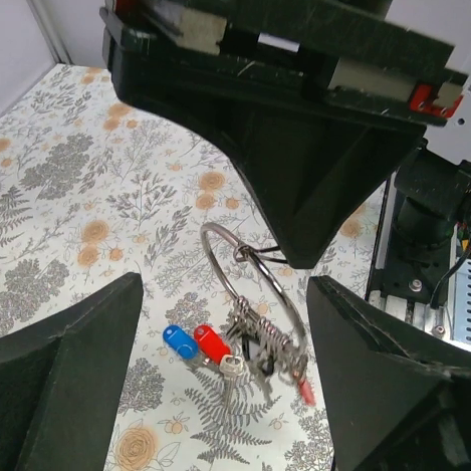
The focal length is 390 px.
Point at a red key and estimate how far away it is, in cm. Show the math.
Pixel: (213, 345)
Edge pixels: (195, 328), (223, 356)
Span in the image = √((223 − 195)² + (356 − 328)²) = 40 px
True span ≈ 4.2 cm
Depth = focal length × true span / span in the image = 390 × 4.2 / 40 = 41.0 cm
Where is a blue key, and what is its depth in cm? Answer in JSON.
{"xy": [175, 335], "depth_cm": 43.7}
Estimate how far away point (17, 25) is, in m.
0.768
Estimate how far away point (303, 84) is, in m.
0.106
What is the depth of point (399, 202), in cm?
51.3
